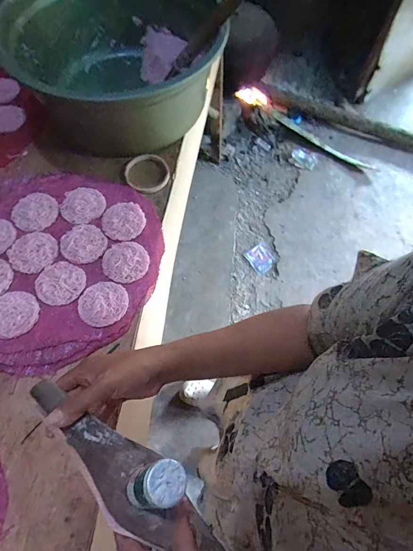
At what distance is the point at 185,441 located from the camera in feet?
4.242

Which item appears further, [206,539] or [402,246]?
[402,246]

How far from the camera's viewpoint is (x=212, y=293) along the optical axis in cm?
153.5

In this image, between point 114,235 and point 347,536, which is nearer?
point 347,536

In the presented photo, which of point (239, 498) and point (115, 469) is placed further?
point (239, 498)

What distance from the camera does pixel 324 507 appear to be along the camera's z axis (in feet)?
0.873

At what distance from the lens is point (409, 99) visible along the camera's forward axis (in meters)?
2.028

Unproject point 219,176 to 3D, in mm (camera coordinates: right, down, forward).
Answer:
(68, -521, 1757)

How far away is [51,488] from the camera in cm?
43.3

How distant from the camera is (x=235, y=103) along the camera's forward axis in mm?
1823

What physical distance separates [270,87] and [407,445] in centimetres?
195.3

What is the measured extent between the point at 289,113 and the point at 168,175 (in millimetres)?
1502

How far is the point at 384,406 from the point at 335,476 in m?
0.072

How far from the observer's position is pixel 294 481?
0.973ft

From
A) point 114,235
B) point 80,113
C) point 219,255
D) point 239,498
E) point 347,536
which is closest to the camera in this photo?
point 347,536

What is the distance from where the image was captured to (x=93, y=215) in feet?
1.992

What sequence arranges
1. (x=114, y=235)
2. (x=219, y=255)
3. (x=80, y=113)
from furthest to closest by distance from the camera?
(x=219, y=255), (x=80, y=113), (x=114, y=235)

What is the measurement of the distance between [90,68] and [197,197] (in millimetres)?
901

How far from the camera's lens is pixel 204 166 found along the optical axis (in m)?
1.768

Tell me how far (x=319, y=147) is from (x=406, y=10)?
0.725 m

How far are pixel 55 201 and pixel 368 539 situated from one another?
2.077 feet

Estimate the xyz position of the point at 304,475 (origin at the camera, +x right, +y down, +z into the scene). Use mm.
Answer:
(85, 174, 290)

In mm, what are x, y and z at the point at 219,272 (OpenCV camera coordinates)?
(62, -15, 1601)
